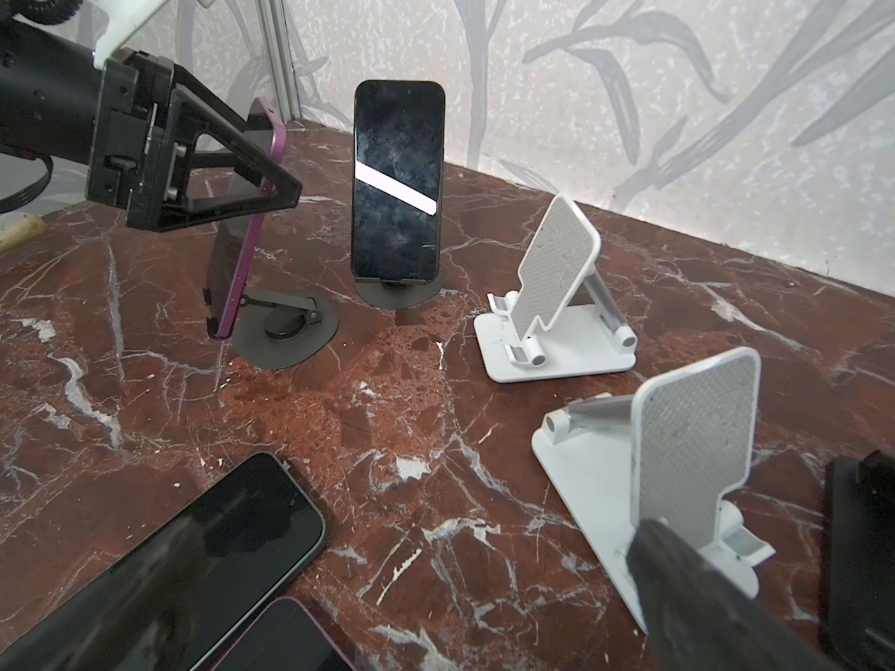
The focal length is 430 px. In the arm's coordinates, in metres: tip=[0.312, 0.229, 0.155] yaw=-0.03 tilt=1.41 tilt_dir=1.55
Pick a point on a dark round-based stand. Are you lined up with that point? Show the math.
Dark round-based stand: at (288, 324)
Going straight down, the gripper lands: below the image
Gap right in the image ≈ -0.112 m
Gap up in the image ≈ 0.224 m
Image right, in the arm's axes = (cos(yaw), sin(yaw)) = (cos(-0.03), sin(-0.03)) = (1.000, -0.030)
Image up, in the arm's axes = (-sin(yaw), cos(yaw)) = (0.030, 1.000)
Move = gap right × image right + gap up × image up = -0.112 × (1.000, -0.030) + 0.224 × (0.030, 1.000) = (-0.105, 0.227) m
New position = tip + move = (0.312, 0.229) + (-0.105, 0.227) = (0.207, 0.456) m
Distance to move = √((-0.105)² + 0.227²) = 0.250 m
Lined up (within 0.02 m)? 0.250 ≥ 0.02, so no
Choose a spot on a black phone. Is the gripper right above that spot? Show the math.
Black phone: at (397, 179)
Going straight down, the gripper lands: below the image
Gap right in the image ≈ -0.018 m
Gap up in the image ≈ 0.278 m
Image right, in the arm's axes = (cos(yaw), sin(yaw)) = (cos(-0.03), sin(-0.03)) = (1.000, -0.030)
Image up, in the arm's axes = (-sin(yaw), cos(yaw)) = (0.030, 1.000)
Move = gap right × image right + gap up × image up = -0.018 × (1.000, -0.030) + 0.278 × (0.030, 1.000) = (-0.010, 0.279) m
New position = tip + move = (0.312, 0.229) + (-0.010, 0.279) = (0.302, 0.508) m
Distance to move = √((-0.010)² + 0.279²) = 0.279 m
Lined up (within 0.02 m)? 0.279 ≥ 0.02, so no
